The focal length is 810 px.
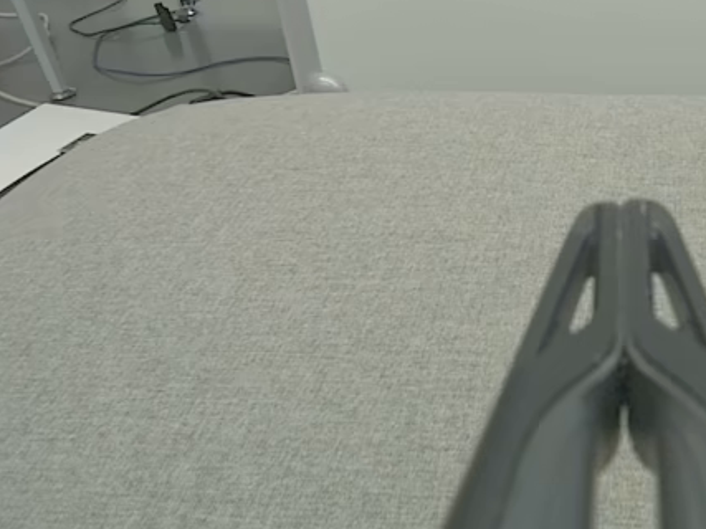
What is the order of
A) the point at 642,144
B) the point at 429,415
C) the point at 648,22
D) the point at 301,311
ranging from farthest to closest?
the point at 648,22, the point at 642,144, the point at 301,311, the point at 429,415

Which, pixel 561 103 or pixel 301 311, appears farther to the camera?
pixel 561 103

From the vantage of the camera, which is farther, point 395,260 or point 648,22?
point 648,22

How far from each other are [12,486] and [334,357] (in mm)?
103

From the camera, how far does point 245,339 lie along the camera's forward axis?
321 mm

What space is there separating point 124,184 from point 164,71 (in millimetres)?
1096

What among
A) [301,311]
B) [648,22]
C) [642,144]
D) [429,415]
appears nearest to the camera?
[429,415]

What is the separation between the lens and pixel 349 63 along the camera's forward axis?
0.762m

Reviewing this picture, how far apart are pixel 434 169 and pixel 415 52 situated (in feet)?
1.205

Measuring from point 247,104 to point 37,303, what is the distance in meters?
0.185

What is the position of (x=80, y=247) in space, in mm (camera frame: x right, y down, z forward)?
(-116, -10, 404)

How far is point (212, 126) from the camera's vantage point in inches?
19.16

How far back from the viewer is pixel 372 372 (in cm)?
29.1

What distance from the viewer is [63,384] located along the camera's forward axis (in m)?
0.327

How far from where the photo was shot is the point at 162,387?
1.027ft

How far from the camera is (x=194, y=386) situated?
1.017 feet

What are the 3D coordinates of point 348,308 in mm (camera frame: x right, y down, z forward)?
(-1, 16, 321)

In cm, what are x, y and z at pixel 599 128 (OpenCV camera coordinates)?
(12.3, -6.9, 39.5)

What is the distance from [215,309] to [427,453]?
4.58 inches

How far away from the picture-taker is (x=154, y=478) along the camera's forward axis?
0.927 ft

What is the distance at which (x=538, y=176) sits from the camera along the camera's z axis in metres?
0.363

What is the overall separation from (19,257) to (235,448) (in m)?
0.181
